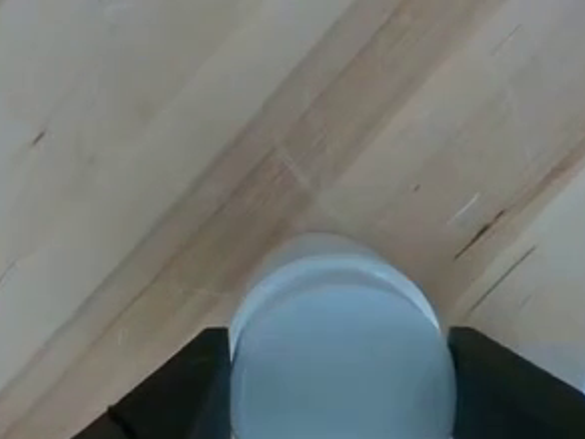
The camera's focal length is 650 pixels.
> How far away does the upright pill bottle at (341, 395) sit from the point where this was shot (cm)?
That's 9.6 cm.
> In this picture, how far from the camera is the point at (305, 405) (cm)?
Around 9.6 cm.
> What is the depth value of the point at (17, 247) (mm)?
The camera is 163 mm from the point at (17, 247).
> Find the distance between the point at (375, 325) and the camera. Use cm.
I'd estimate 9.7 cm.
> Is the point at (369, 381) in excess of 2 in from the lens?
yes
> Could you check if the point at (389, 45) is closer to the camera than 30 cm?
yes
